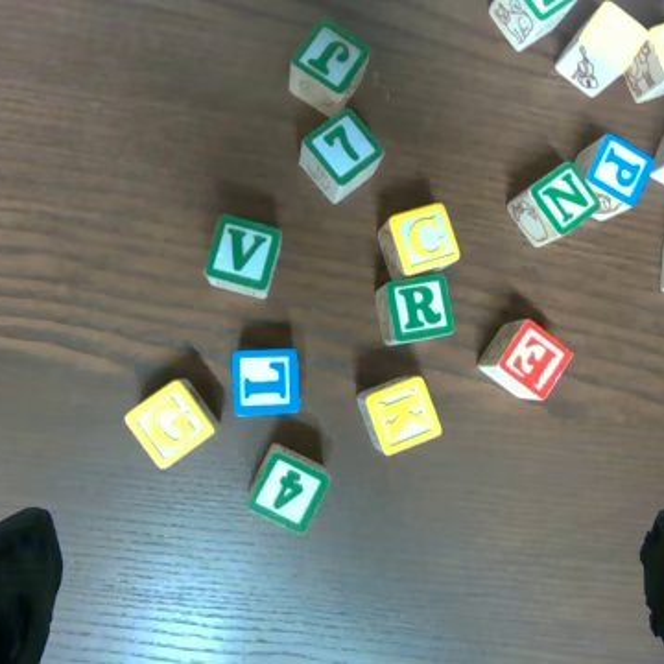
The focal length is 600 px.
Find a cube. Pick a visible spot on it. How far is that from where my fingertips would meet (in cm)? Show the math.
Where the fingertips would meet: at (340, 545), depth ≈ 9.5 cm
Cube: at (343, 154), depth ≈ 28.9 cm
Forward = object depth − fingertip depth = 28.9 − 9.5 = 19.4 cm
Right of the fingertips ≈ 0.0 cm
Down from the fingertips ≈ -12.0 cm
Straight-line distance = √(forward² + right² + down²) = √(19.4² + 0.0² + (-12.0)²) = 22.8 cm
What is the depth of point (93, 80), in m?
0.307
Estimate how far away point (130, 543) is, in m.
0.293
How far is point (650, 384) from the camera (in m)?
0.335
